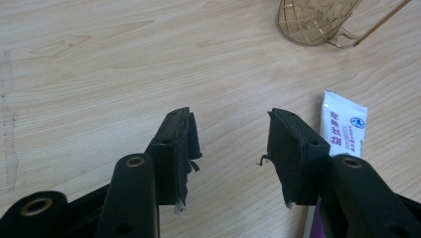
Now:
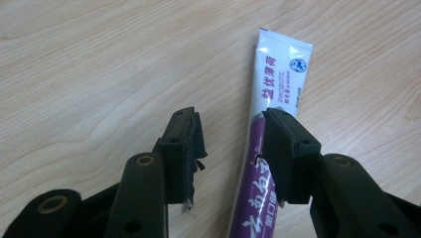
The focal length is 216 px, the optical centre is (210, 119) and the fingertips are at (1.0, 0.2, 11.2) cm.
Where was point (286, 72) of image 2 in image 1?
[348, 127]
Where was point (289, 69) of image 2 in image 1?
[350, 125]
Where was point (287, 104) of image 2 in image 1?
[353, 152]
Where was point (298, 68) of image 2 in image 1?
[358, 125]
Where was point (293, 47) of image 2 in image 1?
[351, 107]
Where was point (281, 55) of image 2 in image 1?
[342, 112]
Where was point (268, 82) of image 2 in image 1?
[335, 132]
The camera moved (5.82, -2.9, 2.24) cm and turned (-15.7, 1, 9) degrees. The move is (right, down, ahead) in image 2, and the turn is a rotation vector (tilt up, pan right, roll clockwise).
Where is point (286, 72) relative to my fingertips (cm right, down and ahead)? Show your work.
Match in image 1: (348, 127)
Lens distortion: small
With the camera's turn undone = (348, 127) rotated by (15.7, -1, -9) degrees = (343, 45)
Disparity in x = 343 - 286 = 57 px
Pixels from centre = 343 - 210 = 133 px
Depth = (focal length · move right - pixels from centre · move ahead) / disparity = (216 · 5.82 - 133 · 2.24) / 57 = (1257.12 - 297.92) / 57 = 959.2 / 57 = 16.8 cm
Right of the camera = (x - centre x) · depth / focal length = (286 - 210) · 16.8 / 216 = 5.9 cm
Down from the camera = (y - centre y) · depth / focal length = (72 - 119) · 16.8 / 216 = -3.7 cm
Offset = (right, down, depth) - fingertips = (5.9, -3.7, 16.8) - (1.0, 0.2, 11.2) = (4.9, -3.9, 5.6) cm
If I closed now, would that point be between the fingertips? no
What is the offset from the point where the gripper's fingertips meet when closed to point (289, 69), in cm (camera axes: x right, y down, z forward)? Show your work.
Match in image 1: (350, 125)
Lens distortion: small
With the camera's turn undone = (350, 125) rotated by (15.7, -1, -9) degrees = (345, 42)
Disparity in x = 345 - 289 = 56 px
Pixels from centre = 345 - 210 = 135 px
Depth = (focal length · move right - pixels from centre · move ahead) / disparity = (216 · 5.82 - 135 · 2.24) / 56 = (1257.12 - 302.4) / 56 = 954.72 / 56 = 17.0 cm
Right of the camera = (x - centre x) · depth / focal length = (289 - 210) · 17.0 / 216 = 6.2 cm
Down from the camera = (y - centre y) · depth / focal length = (69 - 119) · 17.0 / 216 = -3.9 cm
Offset = (right, down, depth) - fingertips = (6.2, -3.9, 17.0) - (1.0, 0.2, 11.2) = (5.2, -4.1, 5.8) cm
If I closed now, would that point be between the fingertips? no
